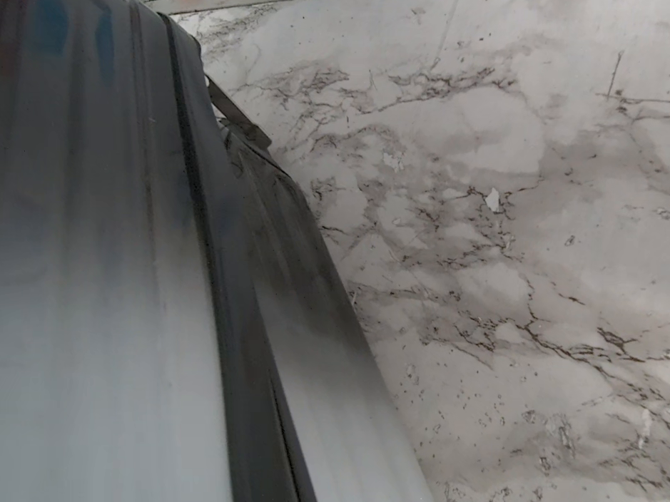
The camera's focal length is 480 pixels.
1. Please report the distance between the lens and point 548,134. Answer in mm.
249 mm
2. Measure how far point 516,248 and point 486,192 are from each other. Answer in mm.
38 mm
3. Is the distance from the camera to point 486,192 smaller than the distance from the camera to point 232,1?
Yep
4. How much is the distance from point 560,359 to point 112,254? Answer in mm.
182 mm
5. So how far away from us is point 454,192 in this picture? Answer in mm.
276 mm
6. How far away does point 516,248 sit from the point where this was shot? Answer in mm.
240 mm
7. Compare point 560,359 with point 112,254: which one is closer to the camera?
Point 112,254
